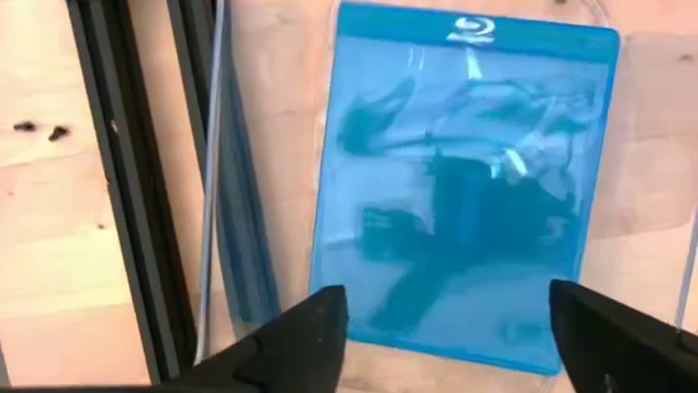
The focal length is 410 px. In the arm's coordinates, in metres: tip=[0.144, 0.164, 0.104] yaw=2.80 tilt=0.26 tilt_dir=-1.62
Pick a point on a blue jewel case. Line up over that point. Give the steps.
Blue jewel case: at (462, 185)
Going straight down, the gripper lands at: (443, 241)
Offset right in the picture ≈ 0.008 m
Offset up in the picture ≈ 0.027 m
Picture right, in the arm's axes = (cos(yaw), sin(yaw)) = (cos(2.80), sin(2.80)) = (-0.942, 0.335)
Picture up, in the arm's axes = (-sin(yaw), cos(yaw)) = (-0.335, -0.942)
Move = offset right × picture right + offset up × picture up = 0.008 × (-0.942, 0.335) + 0.027 × (-0.335, -0.942) = (-0.017, -0.023) m
Goal = tip + move = (0.144, 0.164) + (-0.017, -0.023) = (0.127, 0.141) m
Length of the move = √((-0.017)² + (-0.023)²) = 0.029 m
Lined up to begin with (within 0.02 m)? 0.029 ≥ 0.02, so no
